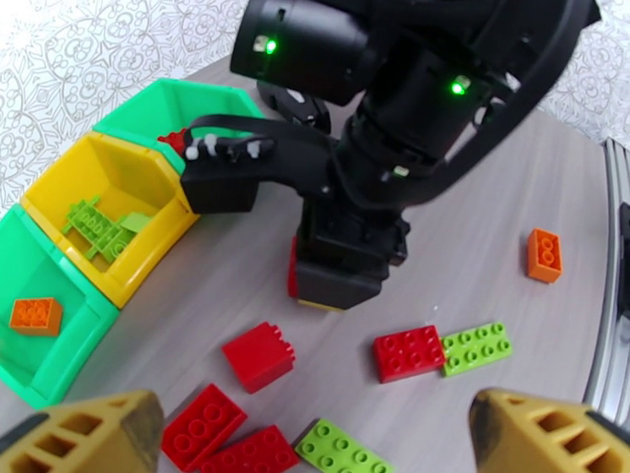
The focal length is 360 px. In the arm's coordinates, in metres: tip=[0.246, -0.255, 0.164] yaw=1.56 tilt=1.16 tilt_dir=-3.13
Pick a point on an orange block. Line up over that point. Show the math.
Orange block: at (37, 316)
Going straight down, the gripper lands at: (317, 455)
Offset right in the image: about -0.266 m
Offset up in the image: about 0.086 m
Image right, in the arm's axes = (cos(yaw), sin(yaw)) = (cos(1.56), sin(1.56)) = (0.011, 1.000)
Image up, in the arm's axes = (-sin(yaw), cos(yaw)) = (-1.000, 0.011)
Move = offset right * image right + offset up * image up = -0.266 * (0.011, 1.000) + 0.086 * (-1.000, 0.011) = (-0.089, -0.265) m
Goal = tip + move = (0.246, -0.255) + (-0.089, -0.265) = (0.157, -0.520) m
Distance to move = sqrt((-0.089)^2 + (-0.265)^2) = 0.280 m
Lined up before moving (within 0.02 m)? 0.280 >= 0.02, so no
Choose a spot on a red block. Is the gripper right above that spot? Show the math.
Red block: at (209, 421)
Going straight down, the gripper lands at: (317, 455)
Offset right in the image: about -0.074 m
Offset up in the image: about 0.020 m
Image right, in the arm's axes = (cos(yaw), sin(yaw)) = (cos(1.56), sin(1.56)) = (0.011, 1.000)
Image up, in the arm's axes = (-sin(yaw), cos(yaw)) = (-1.000, 0.011)
Move = offset right * image right + offset up * image up = -0.074 * (0.011, 1.000) + 0.020 * (-1.000, 0.011) = (-0.021, -0.074) m
Goal = tip + move = (0.246, -0.255) + (-0.021, -0.074) = (0.225, -0.329) m
Distance to move = sqrt((-0.021)^2 + (-0.074)^2) = 0.077 m
Lined up (within 0.02 m)? 0.077 >= 0.02, so no
